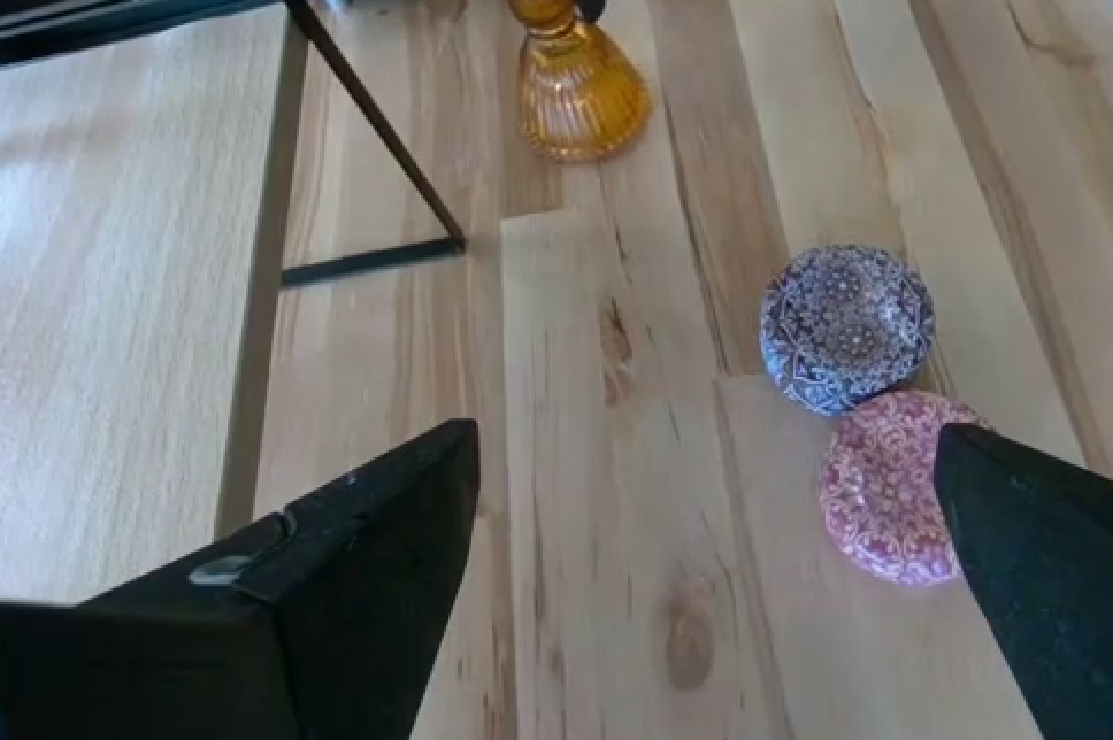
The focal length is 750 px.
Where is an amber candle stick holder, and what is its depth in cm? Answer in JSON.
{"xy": [582, 90], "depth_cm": 35.7}
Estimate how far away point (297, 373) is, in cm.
34.9
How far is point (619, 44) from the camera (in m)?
0.404
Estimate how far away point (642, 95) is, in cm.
37.7
